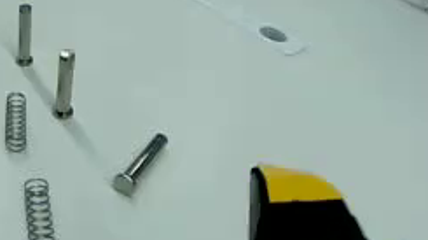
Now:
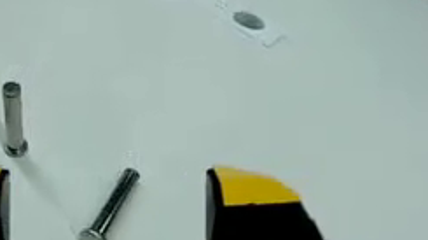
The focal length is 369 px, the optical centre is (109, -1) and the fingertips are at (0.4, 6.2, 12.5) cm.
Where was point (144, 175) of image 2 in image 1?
[170, 142]
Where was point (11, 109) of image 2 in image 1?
[65, 72]
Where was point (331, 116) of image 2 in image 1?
[342, 116]
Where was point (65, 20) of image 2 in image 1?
[109, 21]
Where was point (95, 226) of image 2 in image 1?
[128, 172]
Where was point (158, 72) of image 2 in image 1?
[188, 67]
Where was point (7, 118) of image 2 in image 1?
[59, 86]
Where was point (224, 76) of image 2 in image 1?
[247, 75]
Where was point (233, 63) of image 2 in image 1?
[255, 66]
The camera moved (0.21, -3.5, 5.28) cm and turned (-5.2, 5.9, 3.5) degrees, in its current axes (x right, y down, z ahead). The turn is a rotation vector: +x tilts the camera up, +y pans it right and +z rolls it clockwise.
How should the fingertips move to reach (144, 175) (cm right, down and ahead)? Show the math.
Same point in image 1: (170, 142)
Lens distortion: too large to triangulate
Depth ≈ 22.7 cm
Right of the camera ≈ 2.3 cm
Down from the camera ≈ 11.8 cm
Offset = (right, down, depth) - fingertips = (2.3, 11.8, 22.7) - (0.4, 6.2, 12.5) = (1.9, 5.6, 10.2) cm
Between the fingers? no
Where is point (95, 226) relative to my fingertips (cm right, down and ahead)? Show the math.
Same point in image 1: (128, 172)
Lens distortion: too large to triangulate
Depth ≈ 17.9 cm
Right of the camera ≈ -0.8 cm
Down from the camera ≈ 12.8 cm
Offset = (right, down, depth) - fingertips = (-0.8, 12.8, 17.9) - (0.4, 6.2, 12.5) = (-1.2, 6.6, 5.4) cm
Between the fingers? no
